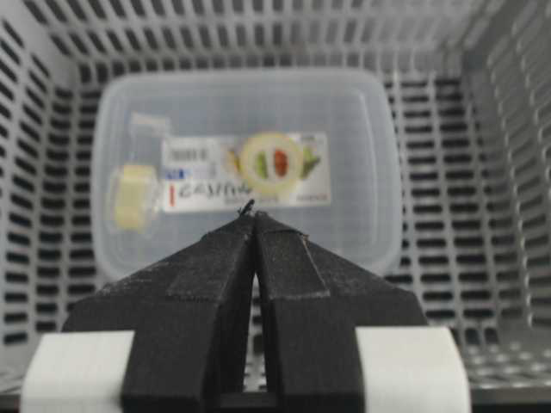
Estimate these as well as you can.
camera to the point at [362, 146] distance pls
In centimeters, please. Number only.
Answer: 37.9
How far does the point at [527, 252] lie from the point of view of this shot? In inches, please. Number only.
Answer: 15.9
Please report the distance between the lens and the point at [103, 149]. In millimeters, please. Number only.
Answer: 373
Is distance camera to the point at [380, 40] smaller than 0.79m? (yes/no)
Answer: yes
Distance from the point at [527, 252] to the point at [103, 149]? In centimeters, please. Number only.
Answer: 31.5
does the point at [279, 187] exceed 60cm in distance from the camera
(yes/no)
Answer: no
